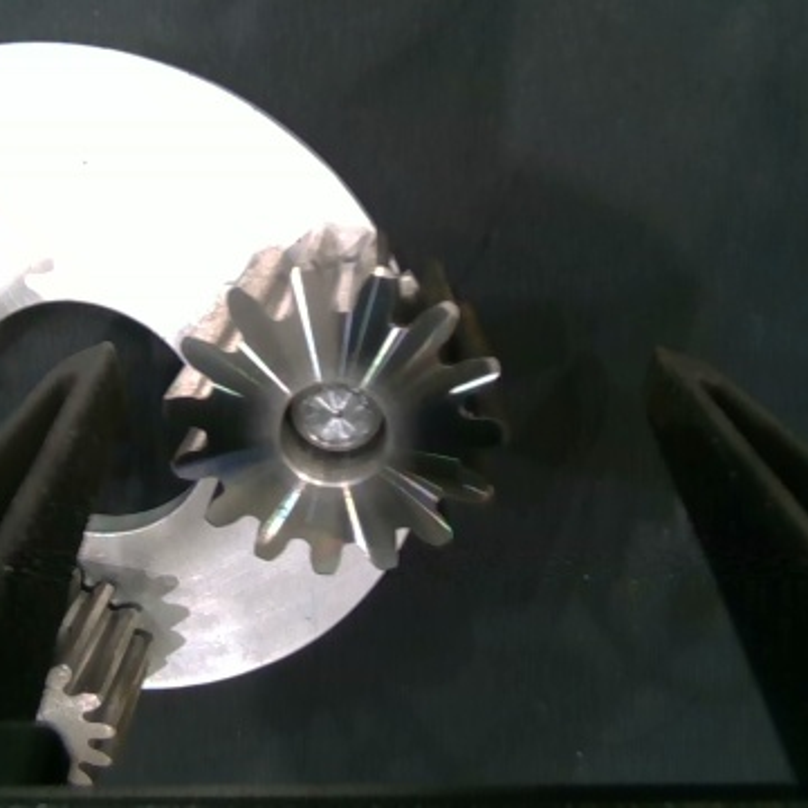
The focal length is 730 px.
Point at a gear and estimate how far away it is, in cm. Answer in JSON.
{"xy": [328, 416], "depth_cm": 10.3}
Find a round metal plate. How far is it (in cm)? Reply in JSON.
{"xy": [129, 180], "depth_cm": 12.2}
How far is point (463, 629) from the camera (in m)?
0.17
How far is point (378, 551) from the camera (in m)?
0.11
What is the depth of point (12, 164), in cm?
12.2
